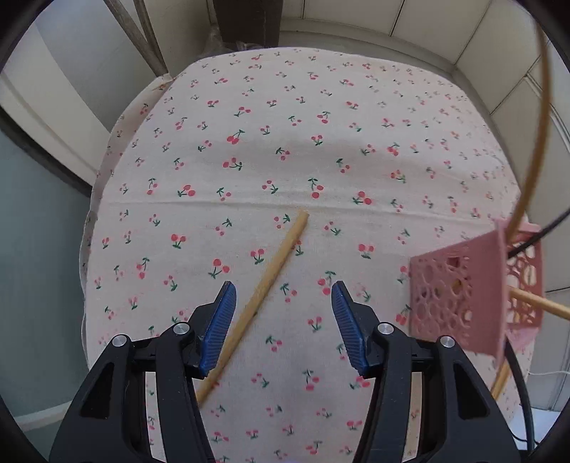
Query: Which of the loose wooden chopstick seen at (265,281) and the cherry-print cloth seen at (249,118) is the camera farther from?
Result: cherry-print cloth
Query: Could you figure out which of point (221,72) and point (241,402) is farther away?
Result: point (221,72)
Query: What distance is point (284,344) from the camera at, in centimetres? Digits only.
Result: 14.2
Query: What's the as-the-crow-flies distance from the cherry-print cloth seen at (249,118) to point (284,344), in centimetres? Digits only.
Result: 19.4
